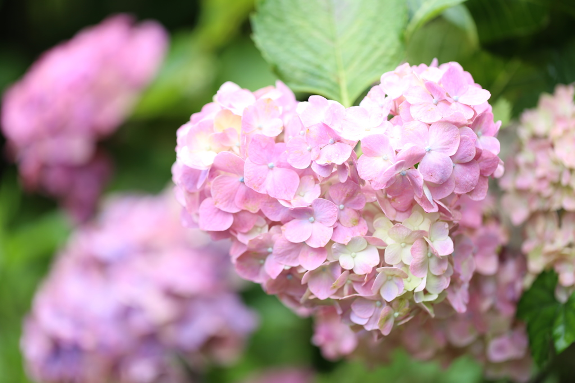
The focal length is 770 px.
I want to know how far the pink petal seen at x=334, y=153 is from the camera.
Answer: 0.377 meters
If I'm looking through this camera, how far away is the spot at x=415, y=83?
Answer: 0.392 meters
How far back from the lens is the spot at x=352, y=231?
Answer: 0.389 meters
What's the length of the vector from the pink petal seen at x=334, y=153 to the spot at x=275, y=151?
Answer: 0.033 meters
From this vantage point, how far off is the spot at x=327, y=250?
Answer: 0.396 meters
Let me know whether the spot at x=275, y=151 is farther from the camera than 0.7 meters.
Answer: No
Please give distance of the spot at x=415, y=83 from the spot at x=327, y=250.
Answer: 0.096 meters
